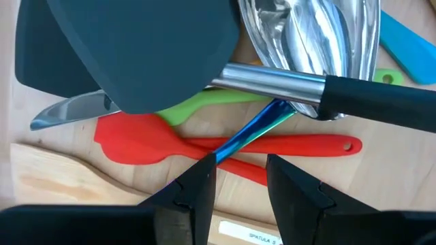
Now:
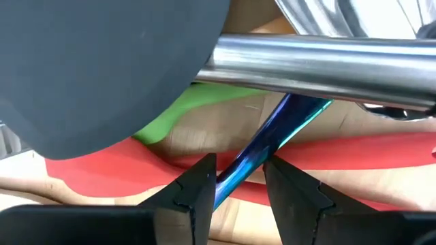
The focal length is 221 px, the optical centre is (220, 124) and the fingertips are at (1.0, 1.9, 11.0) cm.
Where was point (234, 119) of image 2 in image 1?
[229, 117]
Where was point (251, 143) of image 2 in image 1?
[240, 134]
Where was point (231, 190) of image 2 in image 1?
[220, 162]
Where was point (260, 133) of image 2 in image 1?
[247, 127]
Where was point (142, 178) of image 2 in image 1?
[162, 149]
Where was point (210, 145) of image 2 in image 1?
[211, 132]
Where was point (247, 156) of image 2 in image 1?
[235, 141]
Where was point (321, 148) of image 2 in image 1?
[282, 140]
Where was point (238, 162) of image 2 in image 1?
[228, 145]
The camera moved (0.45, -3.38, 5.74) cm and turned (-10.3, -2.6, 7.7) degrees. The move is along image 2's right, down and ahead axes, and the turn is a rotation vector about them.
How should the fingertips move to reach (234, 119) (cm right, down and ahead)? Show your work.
Same point in image 1: (229, 117)
Lens distortion: small
Corrected for the turn = (229, 117) rotated by (10.3, 2.6, -7.7) degrees = (236, 75)
Parallax in y = 75 − 119 = -44 px
Pixels from centre = 75 − 124 = -49 px
Depth = (focal length × move down − pixels from centre × move ahead) / parallax = (221 × (-3.38) − (-49) × 5.74) / (-44) = (-746.98 − (-281.26)) / (-44) = -465.72 / (-44) = 10.6 cm
Right of the camera = (x − centre x) × depth / focal length = (234 − 220) × 10.6 / 221 = 0.7 cm
Down from the camera = (y − centre y) × depth / focal length = (119 − 124) × 10.6 / 221 = -0.2 cm
From the fingertips = (right, down, depth) − fingertips = (0.7, -0.2, 10.6) − (1.0, 1.9, 11.0) = (-0.3, -2.1, -0.4) cm
Between the fingers? no
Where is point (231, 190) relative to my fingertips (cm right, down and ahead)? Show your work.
Same point in image 1: (220, 162)
Lens distortion: small
Corrected for the turn = (220, 162) rotated by (10.3, 2.6, -7.7) degrees = (232, 121)
Parallax in y = 121 − 190 = -69 px
Pixels from centre = 121 − 124 = -3 px
Depth = (focal length × move down − pixels from centre × move ahead) / parallax = (221 × (-3.38) − (-3) × 5.74) / (-69) = (-746.98 − (-17.22)) / (-69) = -729.76 / (-69) = 10.6 cm
Right of the camera = (x − centre x) × depth / focal length = (231 − 220) × 10.6 / 221 = 0.5 cm
Down from the camera = (y − centre y) × depth / focal length = (190 − 124) × 10.6 / 221 = 3.2 cm
From the fingertips = (right, down, depth) − fingertips = (0.5, 3.2, 10.6) − (1.0, 1.9, 11.0) = (-0.5, 1.3, -0.4) cm
Between the fingers? maybe
